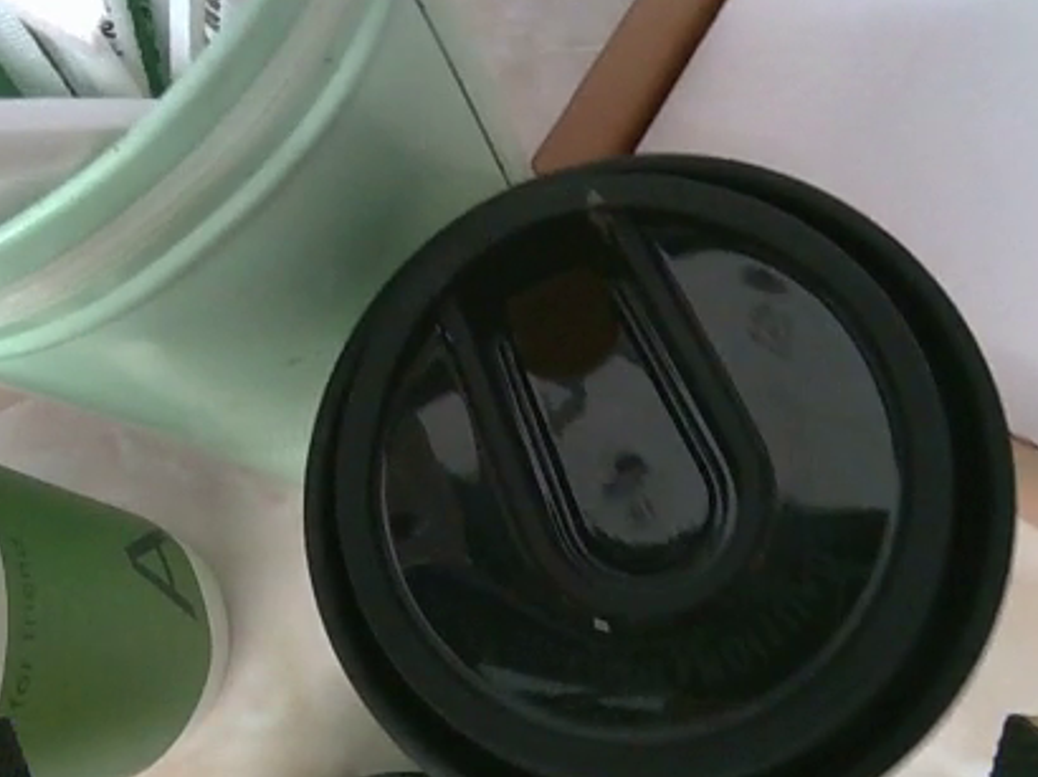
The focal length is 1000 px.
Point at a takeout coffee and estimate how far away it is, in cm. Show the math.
Pixel: (459, 747)
Edges: (305, 506), (1013, 506)
Apparent size = 1013 − 305 = 708 px
Real size ≈ 8.5 cm
Depth = focal length × real size / apparent size = 1000 × 8.5 / 708 = 12.0 cm
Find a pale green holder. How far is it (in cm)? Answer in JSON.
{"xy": [206, 259], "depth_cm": 11.8}
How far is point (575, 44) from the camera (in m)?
0.264
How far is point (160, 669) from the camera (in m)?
0.205
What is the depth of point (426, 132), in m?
0.140
